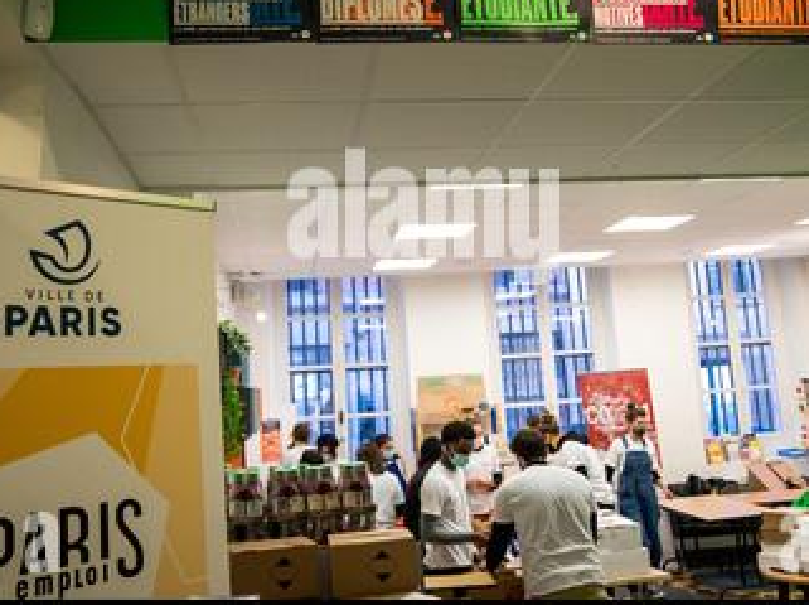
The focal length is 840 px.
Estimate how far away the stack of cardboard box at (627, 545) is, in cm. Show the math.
Opposite edges: (612, 511), (612, 580)
Actual size ≈ 37.5 cm
Size in the image = 580 - 511 = 69 px
Depth = focal length * actual size / size in the image = 840 * 37.5 / 69 = 456.5 cm
